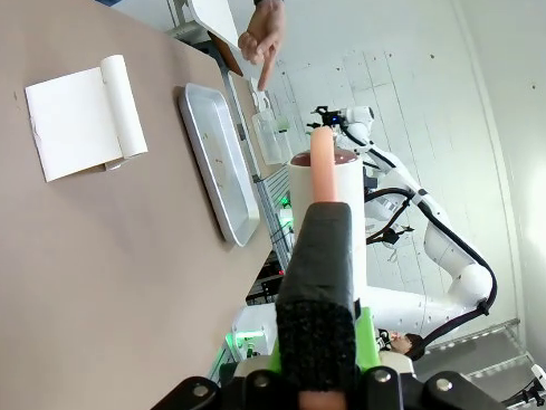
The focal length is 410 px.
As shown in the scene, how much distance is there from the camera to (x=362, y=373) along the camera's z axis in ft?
0.326

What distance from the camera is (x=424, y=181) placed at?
3.730 meters

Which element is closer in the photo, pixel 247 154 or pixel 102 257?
pixel 102 257

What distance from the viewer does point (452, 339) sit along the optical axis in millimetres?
3984

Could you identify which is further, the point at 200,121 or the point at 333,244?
the point at 200,121

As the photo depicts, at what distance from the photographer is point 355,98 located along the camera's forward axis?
3674 mm

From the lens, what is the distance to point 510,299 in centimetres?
379.4

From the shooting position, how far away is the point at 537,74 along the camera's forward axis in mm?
2335

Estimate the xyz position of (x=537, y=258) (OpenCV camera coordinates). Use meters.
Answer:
(2.385, 0.494, 3.114)

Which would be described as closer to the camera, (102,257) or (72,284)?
(72,284)

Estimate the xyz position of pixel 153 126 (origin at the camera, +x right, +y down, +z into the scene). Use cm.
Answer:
(-19.9, -12.9, 64.8)

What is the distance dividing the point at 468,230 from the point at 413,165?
876mm

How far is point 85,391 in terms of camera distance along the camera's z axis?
33.3cm

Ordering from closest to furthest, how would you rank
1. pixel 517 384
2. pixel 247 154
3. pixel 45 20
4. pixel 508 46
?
pixel 45 20, pixel 247 154, pixel 508 46, pixel 517 384

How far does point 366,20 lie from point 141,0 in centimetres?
205.0

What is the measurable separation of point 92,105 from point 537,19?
278.6 centimetres

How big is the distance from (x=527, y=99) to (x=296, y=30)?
7.058 feet

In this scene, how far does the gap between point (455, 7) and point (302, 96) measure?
1.739m

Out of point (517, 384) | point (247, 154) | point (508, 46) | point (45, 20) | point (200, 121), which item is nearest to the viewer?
point (45, 20)

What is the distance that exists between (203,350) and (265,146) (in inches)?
72.61

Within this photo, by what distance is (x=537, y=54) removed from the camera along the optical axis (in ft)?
7.331

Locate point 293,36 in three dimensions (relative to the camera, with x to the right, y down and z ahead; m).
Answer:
(0.178, -1.586, 3.601)

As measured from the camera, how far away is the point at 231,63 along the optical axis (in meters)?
3.596
